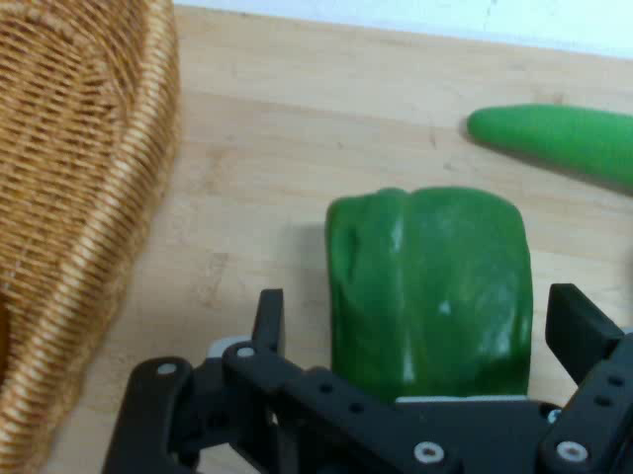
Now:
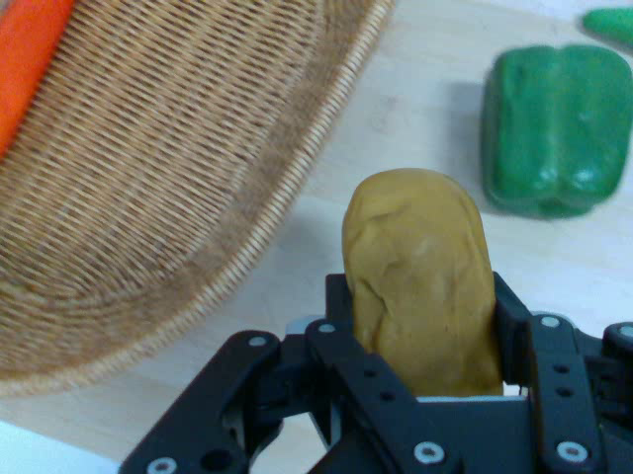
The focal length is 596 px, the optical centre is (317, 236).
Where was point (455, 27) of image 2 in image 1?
[302, 150]
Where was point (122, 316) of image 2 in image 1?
out of view
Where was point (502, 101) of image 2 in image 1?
[333, 281]
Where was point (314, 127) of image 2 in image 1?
[17, 375]
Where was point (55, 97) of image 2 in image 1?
out of view
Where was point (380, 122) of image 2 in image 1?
[207, 292]
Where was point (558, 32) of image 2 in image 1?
[437, 142]
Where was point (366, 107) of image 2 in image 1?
[188, 271]
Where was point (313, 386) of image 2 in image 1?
moved
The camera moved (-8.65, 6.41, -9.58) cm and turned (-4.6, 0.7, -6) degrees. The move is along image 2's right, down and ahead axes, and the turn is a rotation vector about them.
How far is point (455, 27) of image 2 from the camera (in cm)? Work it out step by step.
In image 1: (302, 150)
Lens distortion: small
With the camera's turn undone = (302, 150) rotated by (4.6, -0.7, 6) degrees = (306, 99)
Parallax in x = 306 - 455 = -149 px
Pixels from centre = 306 - 317 = -11 px
Depth = (focal length × move right - pixels from centre × move ahead) / parallax = (596 × (-8.65) - (-11) × (-9.58)) / (-149) = (-5155.4 - 105.38) / (-149) = -5260.78 / (-149) = 35.3 cm
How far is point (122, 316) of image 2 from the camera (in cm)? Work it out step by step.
In image 1: out of view, so can't triangulate
Depth ≈ 30.6 cm
